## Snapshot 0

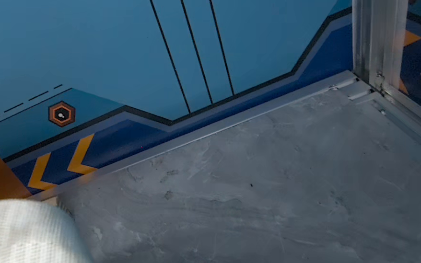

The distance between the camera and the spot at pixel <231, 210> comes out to 0.428 m.
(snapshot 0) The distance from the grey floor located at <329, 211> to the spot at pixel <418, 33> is 0.250 m.
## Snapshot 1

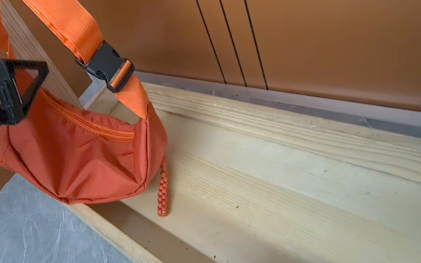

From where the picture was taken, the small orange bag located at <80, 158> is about 0.424 m away.
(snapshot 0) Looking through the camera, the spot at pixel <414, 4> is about 0.485 m away.
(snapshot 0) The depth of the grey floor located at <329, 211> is 0.408 m.
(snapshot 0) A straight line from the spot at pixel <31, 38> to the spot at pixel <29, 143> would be 0.175 m long.
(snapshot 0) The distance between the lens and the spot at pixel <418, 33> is 0.501 m.
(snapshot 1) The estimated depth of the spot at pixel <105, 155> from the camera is 0.423 m.
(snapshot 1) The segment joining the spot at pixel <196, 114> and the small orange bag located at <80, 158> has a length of 0.190 m.
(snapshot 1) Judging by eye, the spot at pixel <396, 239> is 0.372 m from the camera.
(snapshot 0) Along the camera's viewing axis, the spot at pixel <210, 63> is 0.506 m out.
